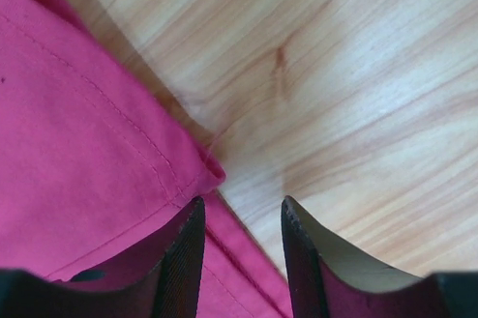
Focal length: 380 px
what's the forward distance to the pink cloth at (67, 164) from the fingertips along the tool axis
=> 1.5 centimetres
Verify: TCP axis passes within 4 centimetres of the pink cloth at (67, 164). Write 1 for yes and 0 for no.
=> 0
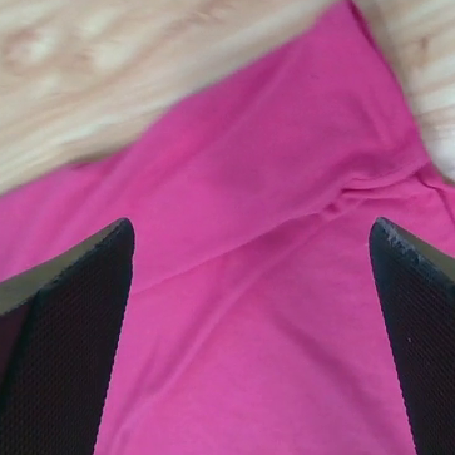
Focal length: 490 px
what's the forward distance to the pink cloth at (255, 359) from the fingertips along the tool axis
=> 3.4 centimetres
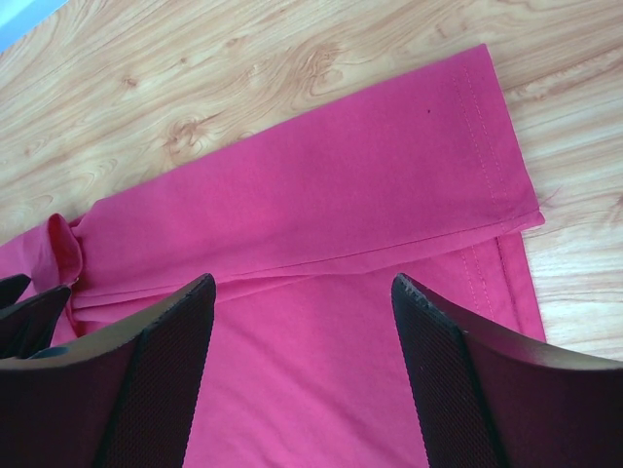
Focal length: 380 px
what's the forward distance to the pink cloth at (401, 175) from the fingertips along the tool axis
=> 9.4 centimetres
